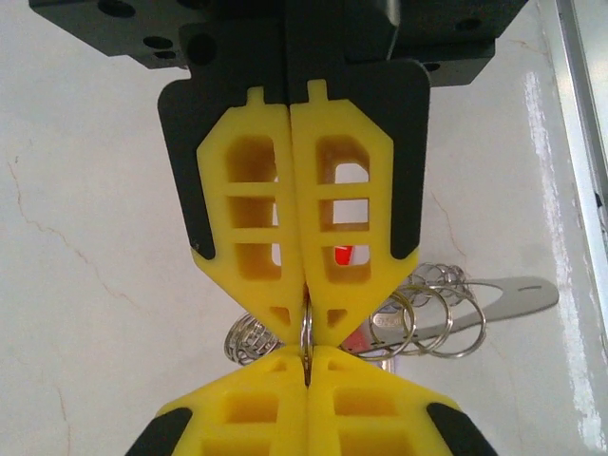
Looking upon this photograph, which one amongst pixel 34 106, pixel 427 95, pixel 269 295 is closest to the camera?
pixel 427 95

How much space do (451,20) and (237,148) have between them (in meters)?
0.06

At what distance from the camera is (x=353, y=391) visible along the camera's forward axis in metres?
0.07

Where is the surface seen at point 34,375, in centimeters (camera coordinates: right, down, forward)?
(-24.7, 13.6, 33.8)

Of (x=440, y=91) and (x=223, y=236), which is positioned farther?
(x=440, y=91)

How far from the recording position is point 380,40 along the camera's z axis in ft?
0.21

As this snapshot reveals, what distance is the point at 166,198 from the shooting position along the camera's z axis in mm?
317

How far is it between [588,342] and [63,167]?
1.448 ft

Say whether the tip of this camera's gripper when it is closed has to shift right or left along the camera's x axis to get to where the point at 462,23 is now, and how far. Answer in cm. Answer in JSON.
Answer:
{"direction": "right", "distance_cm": 3.6}

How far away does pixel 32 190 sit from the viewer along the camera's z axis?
1.188 ft

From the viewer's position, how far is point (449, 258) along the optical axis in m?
0.25

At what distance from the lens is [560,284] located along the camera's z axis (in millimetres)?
230

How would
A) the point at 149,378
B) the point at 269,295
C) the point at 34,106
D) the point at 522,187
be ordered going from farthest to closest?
the point at 34,106
the point at 149,378
the point at 522,187
the point at 269,295

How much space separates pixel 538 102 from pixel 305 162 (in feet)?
0.78

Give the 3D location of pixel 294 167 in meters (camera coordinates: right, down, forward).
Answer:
(-0.002, -0.012, 0.075)

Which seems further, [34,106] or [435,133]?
[34,106]

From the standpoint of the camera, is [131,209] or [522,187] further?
[131,209]

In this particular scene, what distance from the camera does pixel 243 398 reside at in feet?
0.23

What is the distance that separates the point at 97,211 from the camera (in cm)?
33.7

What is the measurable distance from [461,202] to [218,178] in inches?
8.35

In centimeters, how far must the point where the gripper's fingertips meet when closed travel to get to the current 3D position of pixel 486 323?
18.8

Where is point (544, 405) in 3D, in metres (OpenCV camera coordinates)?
(0.147, 0.109, 0.226)

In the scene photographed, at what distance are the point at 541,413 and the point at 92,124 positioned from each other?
0.42 meters

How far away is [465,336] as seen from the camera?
242mm

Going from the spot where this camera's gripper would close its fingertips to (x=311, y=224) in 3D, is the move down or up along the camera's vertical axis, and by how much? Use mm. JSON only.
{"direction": "up", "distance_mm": 35}

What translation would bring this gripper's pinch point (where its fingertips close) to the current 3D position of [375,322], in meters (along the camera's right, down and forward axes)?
(0.047, 0.030, 0.160)

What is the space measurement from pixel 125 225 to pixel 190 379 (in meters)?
0.14
